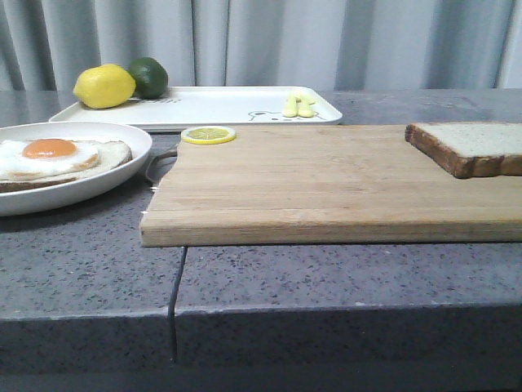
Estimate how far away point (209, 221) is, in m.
0.256
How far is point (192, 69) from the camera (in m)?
0.785
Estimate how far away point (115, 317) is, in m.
0.204
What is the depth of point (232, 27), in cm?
75.4
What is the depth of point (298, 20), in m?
0.800
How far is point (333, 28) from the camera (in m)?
0.771
